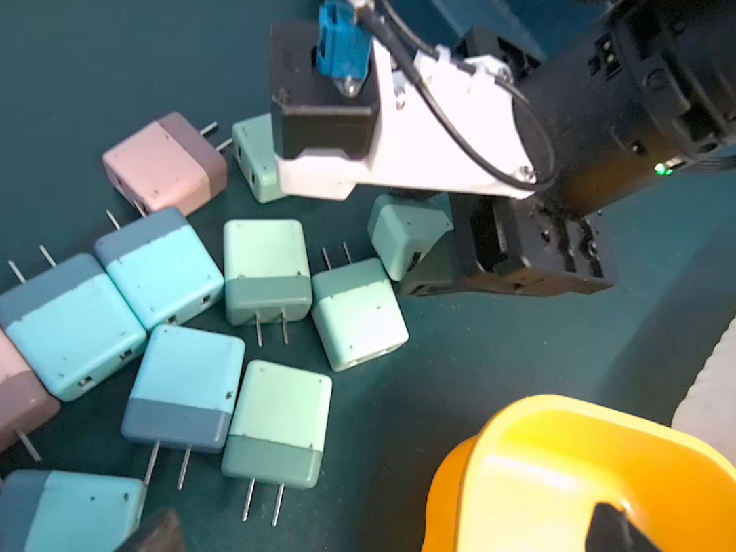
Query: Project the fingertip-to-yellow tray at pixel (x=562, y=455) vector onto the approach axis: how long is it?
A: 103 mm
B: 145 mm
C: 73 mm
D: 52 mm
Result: A
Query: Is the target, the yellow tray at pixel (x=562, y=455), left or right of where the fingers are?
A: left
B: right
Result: B
